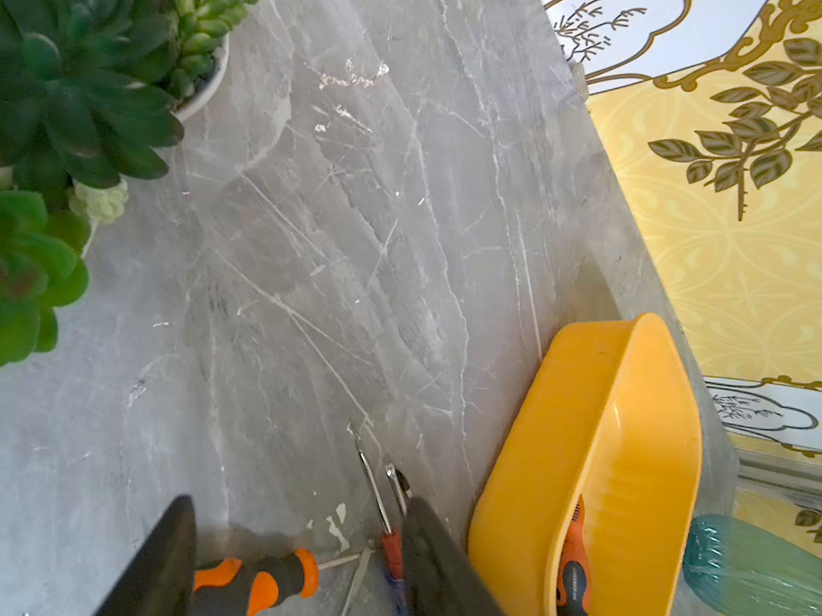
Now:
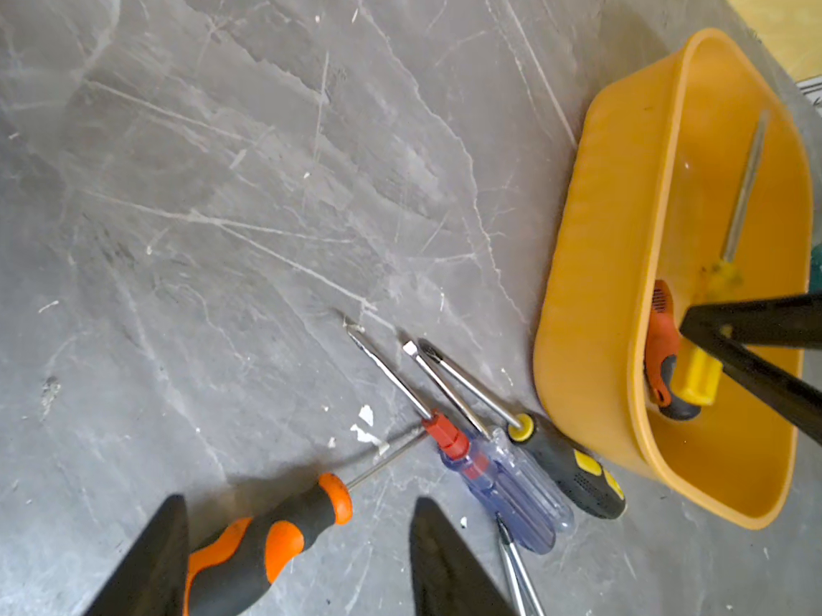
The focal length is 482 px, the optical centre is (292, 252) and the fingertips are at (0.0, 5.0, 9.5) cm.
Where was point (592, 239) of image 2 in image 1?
[538, 439]
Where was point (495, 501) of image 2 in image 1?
out of view
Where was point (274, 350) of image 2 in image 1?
[294, 427]
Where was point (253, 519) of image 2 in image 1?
[243, 562]
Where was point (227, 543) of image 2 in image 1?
[224, 572]
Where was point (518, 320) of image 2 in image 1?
[468, 482]
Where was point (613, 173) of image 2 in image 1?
[564, 393]
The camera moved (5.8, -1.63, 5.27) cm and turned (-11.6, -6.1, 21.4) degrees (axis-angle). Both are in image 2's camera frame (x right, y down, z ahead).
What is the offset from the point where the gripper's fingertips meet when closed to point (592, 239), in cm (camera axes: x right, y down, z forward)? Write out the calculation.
Same point in image 1: (538, 439)
Lens distortion: small, but non-square pixels can throw off triangulation
Estimated depth ≈ 26.6 cm
Right of the camera = (x − centre x) × depth ÷ focal length = (592 − 292) × 26.6 ÷ 482 = 16.6 cm
Down from the camera = (y − centre y) × depth ÷ focal length = (239 − 252) × 26.6 ÷ 482 = -0.7 cm
Offset = (right, down, depth) − fingertips = (16.6, -0.7, 26.6) − (0.0, 5.0, 9.5) = (16.6, -5.7, 17.1) cm
Between the fingers? no
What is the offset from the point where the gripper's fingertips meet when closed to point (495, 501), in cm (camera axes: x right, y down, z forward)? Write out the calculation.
Same point in image 1: out of view, so can't triangulate
Estimated depth ≈ 24.1 cm
Right of the camera ≈ 10.2 cm
Down from the camera ≈ 11.7 cm
Offset = (right, down, depth) − fingertips = (10.2, 11.7, 24.1) − (0.0, 5.0, 9.5) = (10.2, 6.7, 14.6) cm
Between the fingers? no
